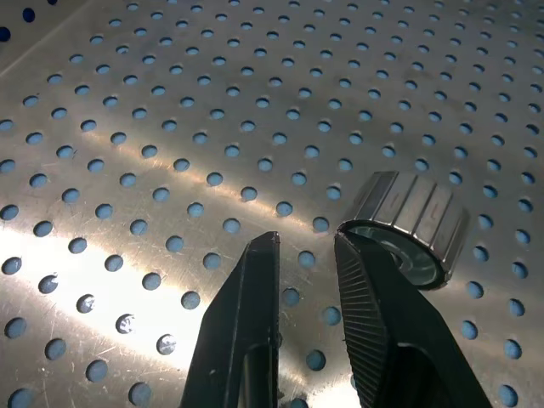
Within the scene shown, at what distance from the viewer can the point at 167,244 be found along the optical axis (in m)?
0.128

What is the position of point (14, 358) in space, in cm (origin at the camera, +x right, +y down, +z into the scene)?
(-8.1, 5.0, 10.7)

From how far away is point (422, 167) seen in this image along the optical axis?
0.157 m

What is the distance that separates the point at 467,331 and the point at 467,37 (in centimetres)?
17.7

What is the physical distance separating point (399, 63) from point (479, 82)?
4.6 centimetres

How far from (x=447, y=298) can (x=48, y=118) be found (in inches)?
7.26

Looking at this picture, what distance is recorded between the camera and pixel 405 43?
0.641 ft

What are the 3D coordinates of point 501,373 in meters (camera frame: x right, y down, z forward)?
(0.082, 0.059, 0.115)

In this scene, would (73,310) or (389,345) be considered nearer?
(389,345)

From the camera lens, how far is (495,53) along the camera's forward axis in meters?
0.198

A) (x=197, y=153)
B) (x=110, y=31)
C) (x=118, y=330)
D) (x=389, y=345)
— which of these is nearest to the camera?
(x=389, y=345)

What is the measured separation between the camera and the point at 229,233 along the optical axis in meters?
0.132

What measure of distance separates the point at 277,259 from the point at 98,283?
77 mm

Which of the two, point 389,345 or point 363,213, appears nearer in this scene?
point 389,345

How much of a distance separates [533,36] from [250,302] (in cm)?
25.6

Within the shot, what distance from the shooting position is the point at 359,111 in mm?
168

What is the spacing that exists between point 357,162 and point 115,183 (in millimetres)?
106

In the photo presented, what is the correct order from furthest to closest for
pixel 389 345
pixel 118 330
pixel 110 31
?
1. pixel 110 31
2. pixel 118 330
3. pixel 389 345

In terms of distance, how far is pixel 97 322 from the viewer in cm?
11.4

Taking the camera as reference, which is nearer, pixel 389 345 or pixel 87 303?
pixel 389 345

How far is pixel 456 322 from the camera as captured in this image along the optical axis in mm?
121

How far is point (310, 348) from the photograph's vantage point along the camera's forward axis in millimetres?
113

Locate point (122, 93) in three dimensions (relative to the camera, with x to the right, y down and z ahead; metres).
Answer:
(-0.069, -0.054, 0.160)
